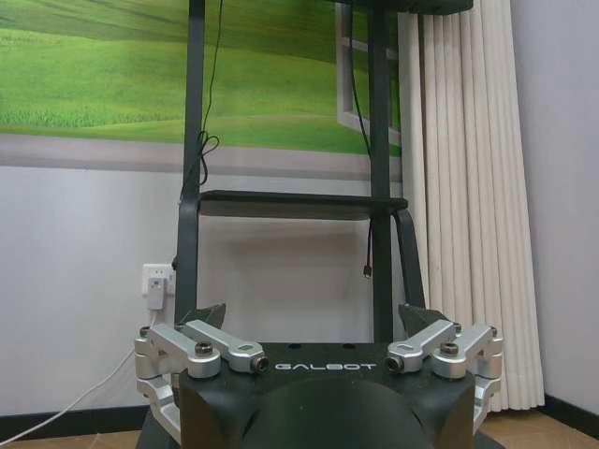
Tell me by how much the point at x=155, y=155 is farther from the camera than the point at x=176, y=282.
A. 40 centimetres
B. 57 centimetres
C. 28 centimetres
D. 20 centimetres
C.
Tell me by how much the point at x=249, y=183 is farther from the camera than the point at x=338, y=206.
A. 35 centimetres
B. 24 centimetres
B.
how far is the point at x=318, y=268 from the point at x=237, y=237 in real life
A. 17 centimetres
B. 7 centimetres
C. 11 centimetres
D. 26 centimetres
D.
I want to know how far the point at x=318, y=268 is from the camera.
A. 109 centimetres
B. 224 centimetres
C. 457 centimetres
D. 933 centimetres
A.
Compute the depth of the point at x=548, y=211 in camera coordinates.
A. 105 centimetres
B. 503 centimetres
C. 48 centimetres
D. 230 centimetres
A.
